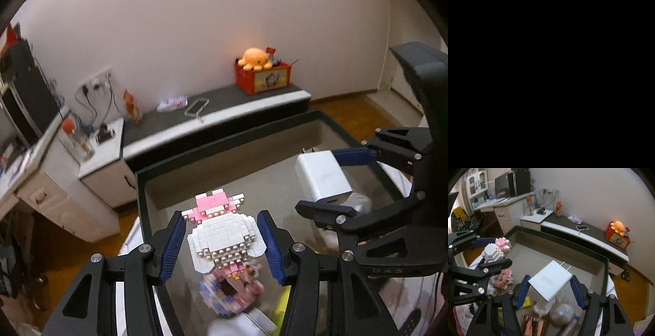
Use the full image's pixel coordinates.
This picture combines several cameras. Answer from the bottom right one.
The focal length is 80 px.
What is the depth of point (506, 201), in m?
0.597
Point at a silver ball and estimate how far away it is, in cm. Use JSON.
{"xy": [562, 313], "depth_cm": 10.3}
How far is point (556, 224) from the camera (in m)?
0.875
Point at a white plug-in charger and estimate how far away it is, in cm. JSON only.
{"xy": [550, 282], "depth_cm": 9.8}
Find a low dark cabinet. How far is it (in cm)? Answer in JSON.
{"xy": [590, 232], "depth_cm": 81.7}
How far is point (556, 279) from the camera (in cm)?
10.1
